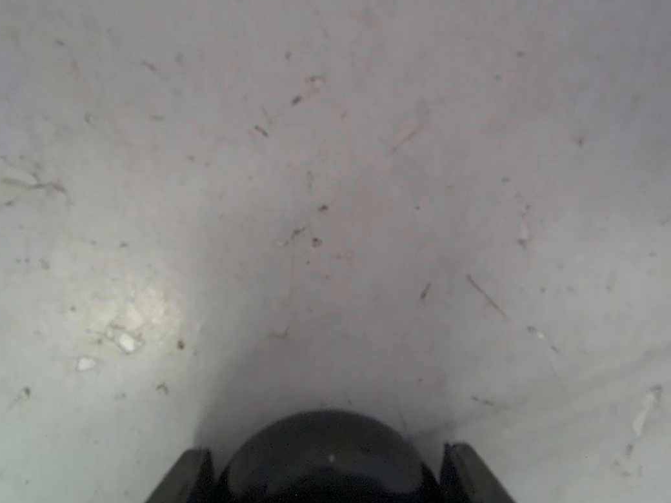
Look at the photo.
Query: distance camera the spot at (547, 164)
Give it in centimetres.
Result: 8.6cm
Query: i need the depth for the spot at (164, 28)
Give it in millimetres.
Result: 74mm
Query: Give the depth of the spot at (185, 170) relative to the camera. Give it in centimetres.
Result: 8.1cm
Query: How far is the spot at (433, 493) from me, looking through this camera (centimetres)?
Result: 9.0cm
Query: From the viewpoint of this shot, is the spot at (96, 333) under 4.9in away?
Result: Yes
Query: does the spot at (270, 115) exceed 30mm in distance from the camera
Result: Yes
